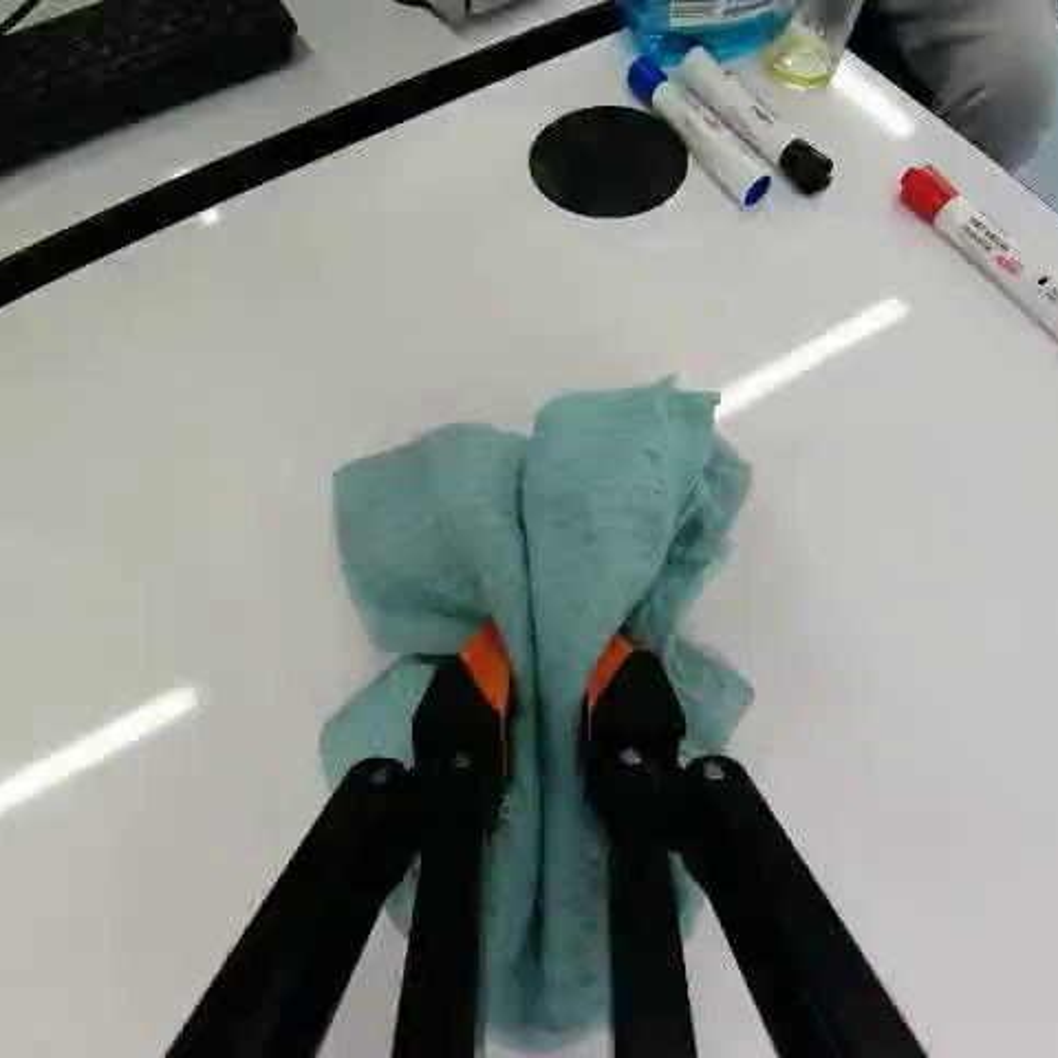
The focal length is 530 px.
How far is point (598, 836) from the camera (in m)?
0.120
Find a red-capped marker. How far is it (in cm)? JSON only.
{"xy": [926, 188], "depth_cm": 27.4}
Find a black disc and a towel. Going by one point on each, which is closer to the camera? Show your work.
Black disc: pixel (602, 159), depth ≈ 30.0 cm
Towel: pixel (578, 530), depth ≈ 13.3 cm
Comparison: 13.3 < 30.0
Answer: towel
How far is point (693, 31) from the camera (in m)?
0.307
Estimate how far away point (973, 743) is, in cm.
19.9
